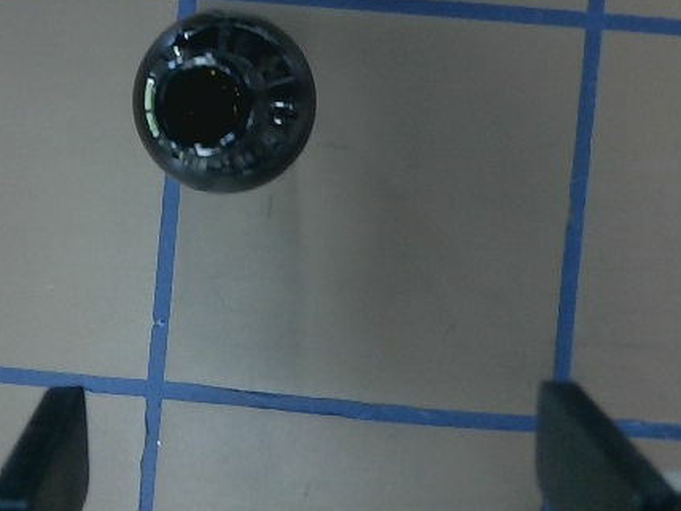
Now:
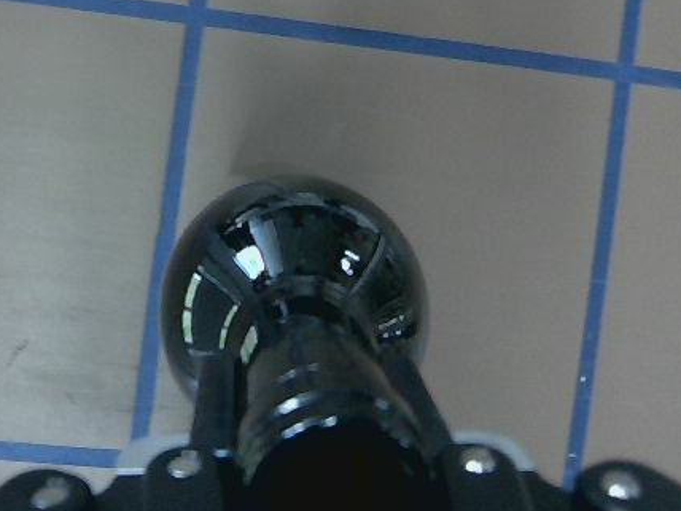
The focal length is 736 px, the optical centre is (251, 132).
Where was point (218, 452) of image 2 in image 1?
on the gripper
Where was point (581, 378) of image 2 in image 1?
out of view
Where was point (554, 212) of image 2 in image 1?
out of view
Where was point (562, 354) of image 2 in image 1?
out of view
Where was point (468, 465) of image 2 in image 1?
on the gripper
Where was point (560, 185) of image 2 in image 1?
out of view
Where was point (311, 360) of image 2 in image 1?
moved
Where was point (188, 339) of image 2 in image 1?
moved
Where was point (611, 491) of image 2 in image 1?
on the gripper
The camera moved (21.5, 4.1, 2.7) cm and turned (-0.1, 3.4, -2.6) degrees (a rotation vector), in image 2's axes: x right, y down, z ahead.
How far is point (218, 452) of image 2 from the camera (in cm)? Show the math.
In image 1: it moves with the camera, so can't triangulate
Depth ≈ 12.0 cm
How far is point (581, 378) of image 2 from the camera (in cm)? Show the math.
In image 1: out of view, so can't triangulate
Depth ≈ 41.2 cm
